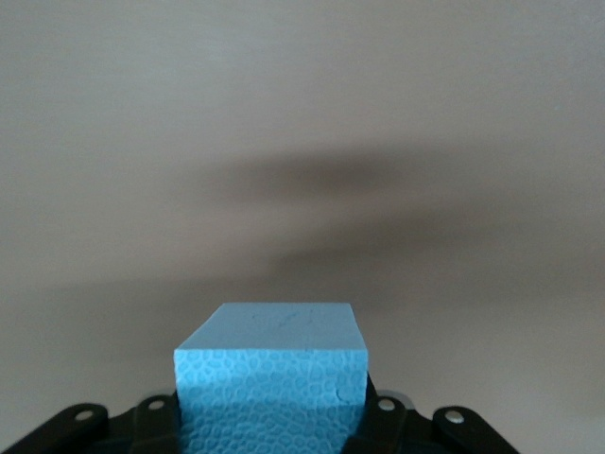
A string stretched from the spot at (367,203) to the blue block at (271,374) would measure 6.4 inches.
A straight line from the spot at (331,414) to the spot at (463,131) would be 7.9 inches long.
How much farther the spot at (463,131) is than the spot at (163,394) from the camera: 4.8 inches.
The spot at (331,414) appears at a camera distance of 4.4 inches.
